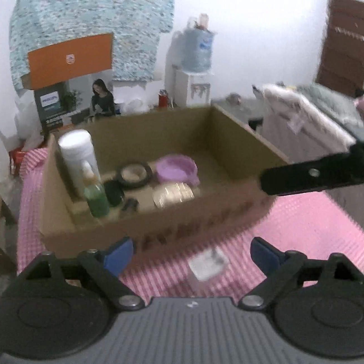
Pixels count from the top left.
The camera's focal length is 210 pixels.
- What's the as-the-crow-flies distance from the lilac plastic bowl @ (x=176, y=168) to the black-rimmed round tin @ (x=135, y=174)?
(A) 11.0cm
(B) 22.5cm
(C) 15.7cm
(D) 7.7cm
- D
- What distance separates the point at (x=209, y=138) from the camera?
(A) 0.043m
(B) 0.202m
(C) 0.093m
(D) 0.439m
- D
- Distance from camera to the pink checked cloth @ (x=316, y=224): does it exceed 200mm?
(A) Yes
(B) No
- A
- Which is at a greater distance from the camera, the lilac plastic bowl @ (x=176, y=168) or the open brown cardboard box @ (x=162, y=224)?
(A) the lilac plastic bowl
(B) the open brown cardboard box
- A
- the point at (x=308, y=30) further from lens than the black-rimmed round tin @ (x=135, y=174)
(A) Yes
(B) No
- A
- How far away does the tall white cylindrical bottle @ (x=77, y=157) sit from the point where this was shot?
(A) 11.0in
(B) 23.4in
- A
